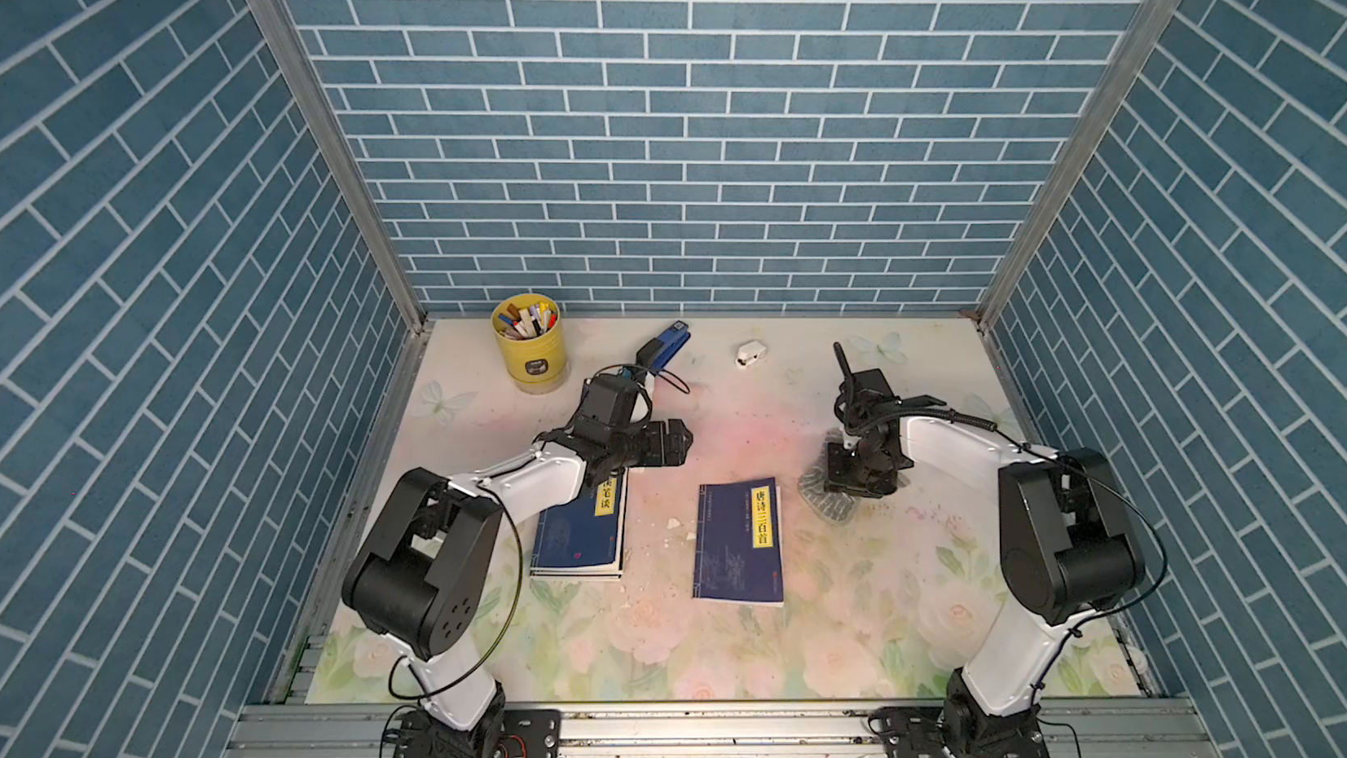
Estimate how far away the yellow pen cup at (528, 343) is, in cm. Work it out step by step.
Physical span ~ 18.3 cm
Edges: (523, 292), (532, 394)
Apparent span = sqrt((532 - 523)**2 + (394 - 292)**2) = 102 px
Focal length ~ 600 px
Depth = focal length * physical span / apparent span = 600 * 18.3 / 102 = 107.6 cm
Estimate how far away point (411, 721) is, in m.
0.762
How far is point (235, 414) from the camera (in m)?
0.763
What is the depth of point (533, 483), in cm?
58.8
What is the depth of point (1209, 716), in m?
0.762
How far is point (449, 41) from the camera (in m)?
0.853
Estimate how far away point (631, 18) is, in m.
0.835
